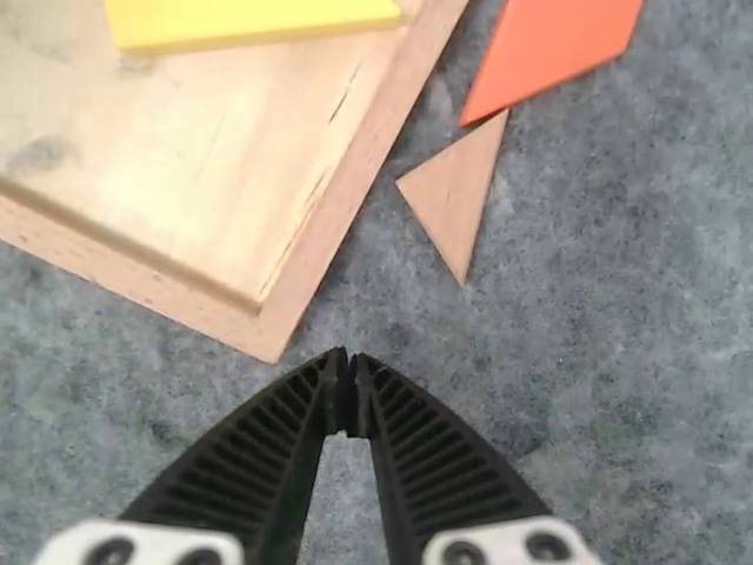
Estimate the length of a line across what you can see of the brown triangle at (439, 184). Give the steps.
Real size ≈ 2.4 cm
Edges: (403, 175), (486, 197)
Size in pixels = √((486 - 403)² + (197 - 175)²) = 86 px
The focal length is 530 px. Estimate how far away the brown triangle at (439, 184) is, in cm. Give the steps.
Distance = focal length × real size / size in pixels = 530 × 2.4 / 86 = 14.8 cm
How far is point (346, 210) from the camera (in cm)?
14.5
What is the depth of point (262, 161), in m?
0.14
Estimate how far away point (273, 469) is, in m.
0.09
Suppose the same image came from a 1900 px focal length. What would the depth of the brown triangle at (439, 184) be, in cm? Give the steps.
Distance = focal length × real size / size in pixels = 1900 × 2.4 / 86 = 53.0 cm
